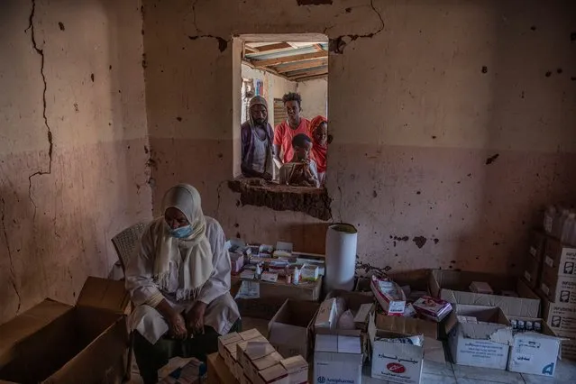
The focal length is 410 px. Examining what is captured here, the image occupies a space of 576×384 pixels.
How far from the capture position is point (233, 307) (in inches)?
78.9

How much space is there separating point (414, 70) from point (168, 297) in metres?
2.04

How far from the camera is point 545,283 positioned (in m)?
2.49

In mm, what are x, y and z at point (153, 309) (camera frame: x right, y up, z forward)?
(-627, -549, 1921)

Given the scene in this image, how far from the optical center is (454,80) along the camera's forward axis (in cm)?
265

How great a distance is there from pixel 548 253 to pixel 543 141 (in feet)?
2.32

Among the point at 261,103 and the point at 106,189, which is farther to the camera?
the point at 261,103

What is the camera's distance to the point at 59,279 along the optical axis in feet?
7.65

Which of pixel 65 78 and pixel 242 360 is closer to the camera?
pixel 242 360

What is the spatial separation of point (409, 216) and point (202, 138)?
5.30 ft

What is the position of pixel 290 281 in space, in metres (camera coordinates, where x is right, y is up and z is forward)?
(0.02, -0.60, 2.74)

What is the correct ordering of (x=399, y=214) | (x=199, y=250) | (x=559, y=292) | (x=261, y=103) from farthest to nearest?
(x=261, y=103), (x=399, y=214), (x=559, y=292), (x=199, y=250)

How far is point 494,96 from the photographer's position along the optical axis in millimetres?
2625

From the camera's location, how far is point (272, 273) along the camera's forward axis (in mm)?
2799

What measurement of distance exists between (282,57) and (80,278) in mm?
3751

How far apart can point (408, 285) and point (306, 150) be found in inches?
57.2

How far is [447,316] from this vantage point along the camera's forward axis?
2.51m

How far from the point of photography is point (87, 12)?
2463mm

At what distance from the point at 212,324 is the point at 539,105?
2350 millimetres

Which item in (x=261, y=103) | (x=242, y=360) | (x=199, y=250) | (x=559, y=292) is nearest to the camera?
(x=242, y=360)

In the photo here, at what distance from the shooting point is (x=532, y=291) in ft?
8.52

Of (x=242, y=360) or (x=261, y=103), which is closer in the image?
(x=242, y=360)

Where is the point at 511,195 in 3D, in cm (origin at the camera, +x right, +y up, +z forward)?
(148, -2, 273)
